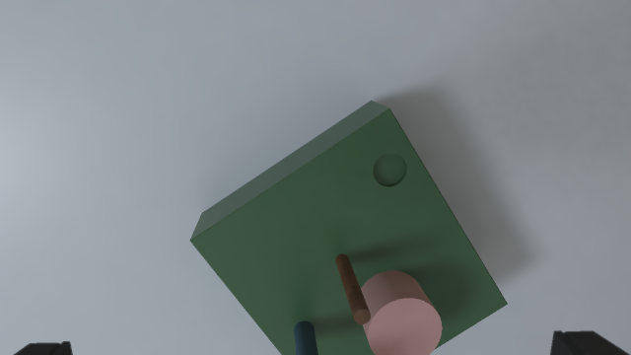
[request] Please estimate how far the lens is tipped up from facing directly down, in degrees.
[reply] 15 deg
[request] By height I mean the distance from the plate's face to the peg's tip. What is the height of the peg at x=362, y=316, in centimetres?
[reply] 5 centimeters
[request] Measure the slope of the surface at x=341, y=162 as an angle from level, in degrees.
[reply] 0 deg
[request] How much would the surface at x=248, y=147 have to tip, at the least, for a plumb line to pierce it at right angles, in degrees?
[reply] 0 deg
